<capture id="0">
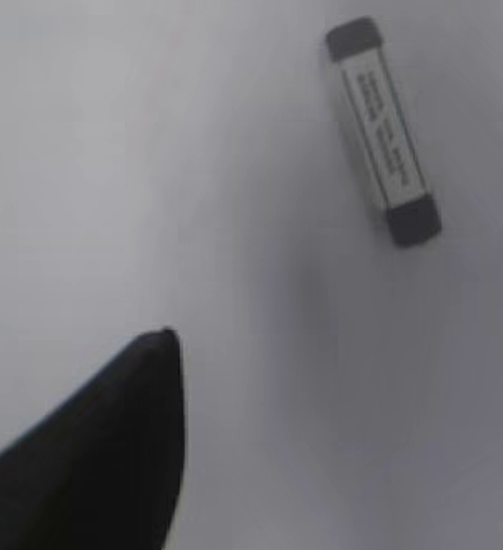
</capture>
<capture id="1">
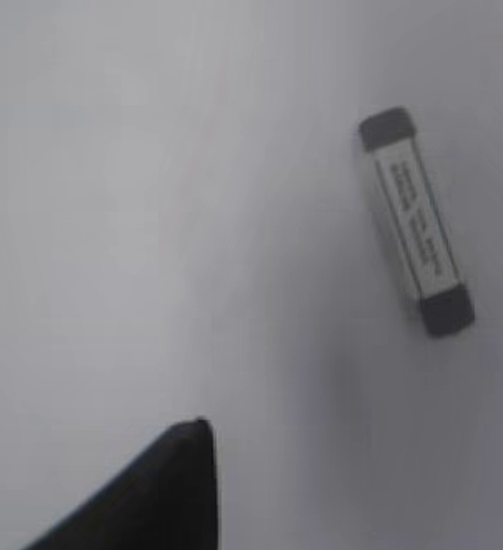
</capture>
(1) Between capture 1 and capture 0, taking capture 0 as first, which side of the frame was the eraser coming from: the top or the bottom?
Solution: the top
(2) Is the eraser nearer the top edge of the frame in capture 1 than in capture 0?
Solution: no
